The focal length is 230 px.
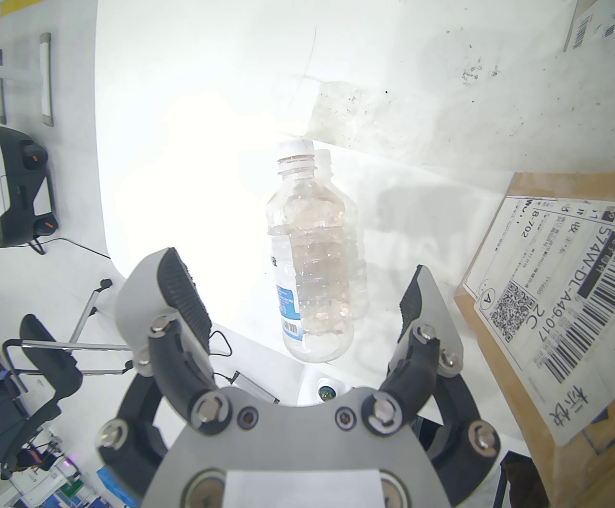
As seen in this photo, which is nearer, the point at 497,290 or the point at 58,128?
the point at 497,290

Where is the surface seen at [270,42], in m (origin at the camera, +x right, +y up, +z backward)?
(-0.025, 0.181, -0.185)

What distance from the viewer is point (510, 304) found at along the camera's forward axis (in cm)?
12.1

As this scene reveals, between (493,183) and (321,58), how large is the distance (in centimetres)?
16.6

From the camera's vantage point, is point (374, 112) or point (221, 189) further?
point (221, 189)

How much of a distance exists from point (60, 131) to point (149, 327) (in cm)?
177.9

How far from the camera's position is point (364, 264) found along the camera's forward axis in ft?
0.720

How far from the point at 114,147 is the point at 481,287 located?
0.418m

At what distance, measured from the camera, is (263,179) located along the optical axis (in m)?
0.227

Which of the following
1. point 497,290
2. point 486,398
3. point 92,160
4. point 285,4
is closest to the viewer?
point 497,290

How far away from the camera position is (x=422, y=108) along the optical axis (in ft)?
0.544

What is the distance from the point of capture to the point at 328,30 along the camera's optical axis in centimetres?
16.9

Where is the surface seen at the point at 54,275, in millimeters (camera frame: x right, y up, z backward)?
(-1875, -151, -1633)

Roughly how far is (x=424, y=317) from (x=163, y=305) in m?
0.101

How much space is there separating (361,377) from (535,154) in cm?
26.2

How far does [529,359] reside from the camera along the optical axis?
0.096 meters

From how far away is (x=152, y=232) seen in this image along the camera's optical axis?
30.3 cm

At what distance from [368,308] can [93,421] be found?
321.7 cm

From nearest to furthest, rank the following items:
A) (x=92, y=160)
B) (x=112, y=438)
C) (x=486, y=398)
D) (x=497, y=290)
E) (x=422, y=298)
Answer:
1. (x=112, y=438)
2. (x=422, y=298)
3. (x=497, y=290)
4. (x=486, y=398)
5. (x=92, y=160)

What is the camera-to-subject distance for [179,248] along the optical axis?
0.295 m

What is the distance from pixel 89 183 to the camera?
1174 mm

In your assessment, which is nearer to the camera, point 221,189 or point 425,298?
point 425,298

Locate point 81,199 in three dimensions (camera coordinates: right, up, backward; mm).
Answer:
(-1244, 317, -1237)
